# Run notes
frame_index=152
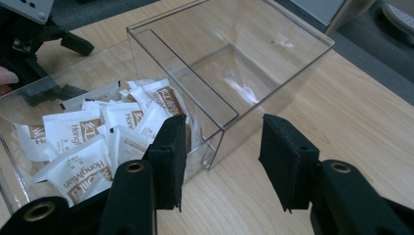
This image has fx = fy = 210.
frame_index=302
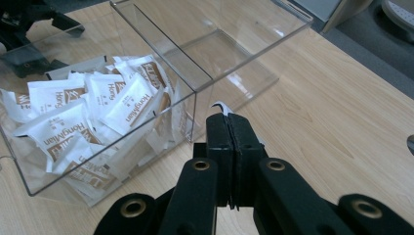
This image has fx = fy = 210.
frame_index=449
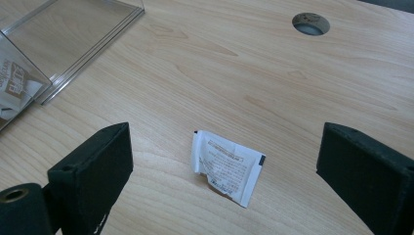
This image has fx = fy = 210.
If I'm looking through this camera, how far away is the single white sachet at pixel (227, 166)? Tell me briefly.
18.4 cm.
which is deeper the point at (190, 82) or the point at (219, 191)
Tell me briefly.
My answer is the point at (190, 82).
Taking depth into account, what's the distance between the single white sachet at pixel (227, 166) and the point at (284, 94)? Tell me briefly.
~10.4 cm
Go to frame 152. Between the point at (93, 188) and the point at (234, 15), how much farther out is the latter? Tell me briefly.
Approximately 16.7 cm.
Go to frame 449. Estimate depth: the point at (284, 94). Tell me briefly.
Roughly 22.8 cm.
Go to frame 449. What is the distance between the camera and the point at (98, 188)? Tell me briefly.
It's 6.8 cm away.
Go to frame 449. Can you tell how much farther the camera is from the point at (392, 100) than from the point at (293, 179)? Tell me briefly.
3.8 cm.
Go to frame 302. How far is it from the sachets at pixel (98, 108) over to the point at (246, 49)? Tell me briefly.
roughly 26.9 cm
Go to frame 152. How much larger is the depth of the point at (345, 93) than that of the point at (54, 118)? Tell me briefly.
Around 15.7 cm deeper.
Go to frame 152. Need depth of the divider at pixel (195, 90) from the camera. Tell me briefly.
Its depth is about 19.7 cm.
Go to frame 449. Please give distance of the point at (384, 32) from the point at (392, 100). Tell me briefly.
It comes to 11.2 cm.
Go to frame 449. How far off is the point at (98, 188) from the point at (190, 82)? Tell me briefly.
My estimate is 18.4 cm.
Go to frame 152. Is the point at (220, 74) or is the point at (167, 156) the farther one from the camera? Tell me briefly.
The point at (220, 74).
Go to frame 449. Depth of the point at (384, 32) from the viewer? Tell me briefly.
Approximately 27.4 cm.
